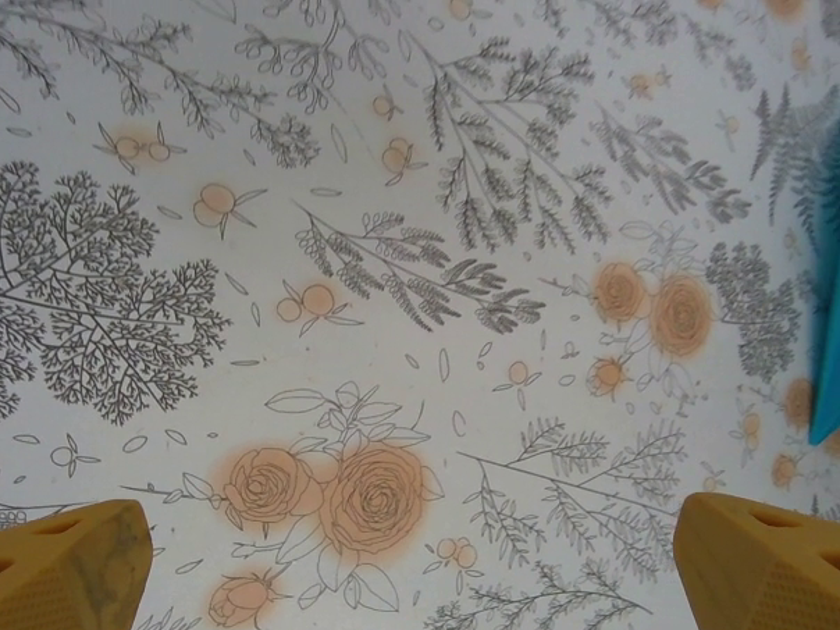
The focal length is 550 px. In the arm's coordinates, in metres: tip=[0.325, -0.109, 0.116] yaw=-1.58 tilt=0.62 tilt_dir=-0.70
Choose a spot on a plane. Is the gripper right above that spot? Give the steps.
Plane: at (835, 292)
Where the gripper would land: (286, 428)
Offset right in the image ≈ 0.310 m
Offset up in the image ≈ 0.049 m
Image right, in the arm's axes = (cos(yaw), sin(yaw)) = (cos(-1.58), sin(-1.58)) = (-0.009, -1.000)
Image up, in the arm's axes = (-sin(yaw), cos(yaw)) = (1.000, -0.009)
Move = offset right * image right + offset up * image up = 0.310 * (-0.009, -1.000) + 0.049 * (1.000, -0.009) = (0.046, -0.310) m
Goal = tip + move = (0.325, -0.109) + (0.046, -0.310) = (0.371, -0.419) m
Distance to move = sqrt(0.046^2 + (-0.310)^2) = 0.313 m
Lined up (within 0.02 m)? 0.313 >= 0.02, so no
